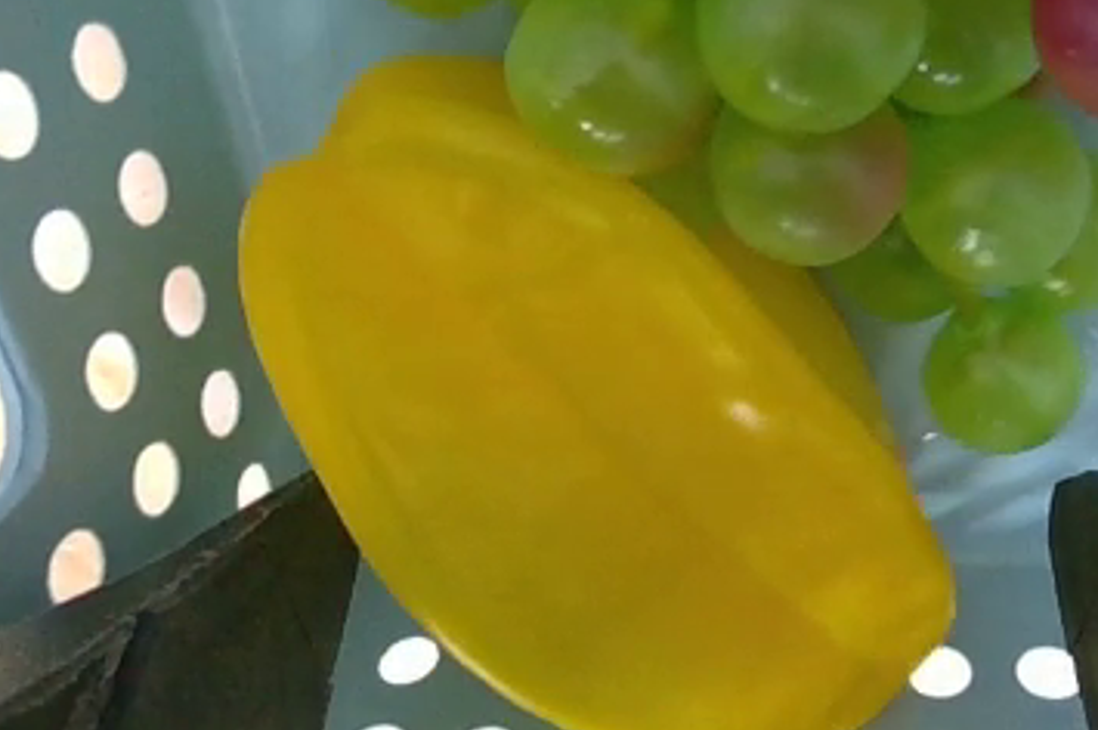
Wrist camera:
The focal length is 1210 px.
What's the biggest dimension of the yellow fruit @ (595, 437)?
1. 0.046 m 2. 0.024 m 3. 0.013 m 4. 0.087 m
4

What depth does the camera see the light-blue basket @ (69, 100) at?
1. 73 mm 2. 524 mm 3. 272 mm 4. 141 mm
4

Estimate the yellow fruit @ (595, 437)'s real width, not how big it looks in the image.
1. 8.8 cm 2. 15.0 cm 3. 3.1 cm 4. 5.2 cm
4

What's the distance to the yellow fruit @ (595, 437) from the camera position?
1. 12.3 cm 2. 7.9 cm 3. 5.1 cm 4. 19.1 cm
1

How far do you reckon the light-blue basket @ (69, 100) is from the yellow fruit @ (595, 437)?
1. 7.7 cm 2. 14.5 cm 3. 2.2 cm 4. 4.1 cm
1

